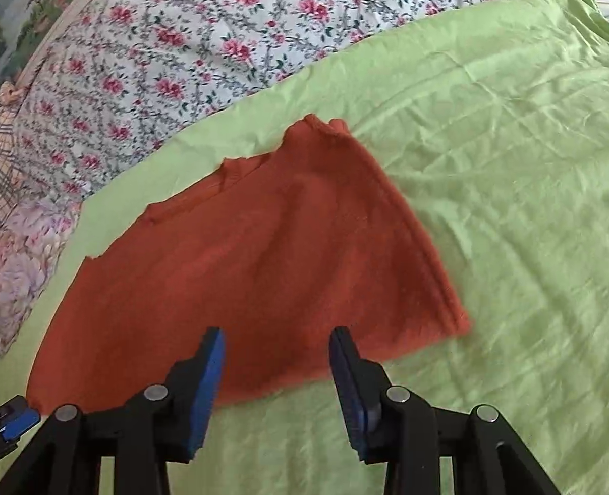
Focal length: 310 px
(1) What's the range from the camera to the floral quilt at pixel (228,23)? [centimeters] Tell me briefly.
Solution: About 40.6 cm from the camera.
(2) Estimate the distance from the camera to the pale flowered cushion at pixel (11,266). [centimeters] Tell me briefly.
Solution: Looks like 50.6 cm.
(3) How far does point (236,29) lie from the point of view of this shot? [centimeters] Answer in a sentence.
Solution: It's roughly 41.4 cm from the lens.
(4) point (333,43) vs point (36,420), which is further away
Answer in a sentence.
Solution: I think point (333,43).
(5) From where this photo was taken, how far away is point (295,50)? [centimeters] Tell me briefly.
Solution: 43.4 cm or so.
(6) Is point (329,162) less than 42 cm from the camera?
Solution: Yes.
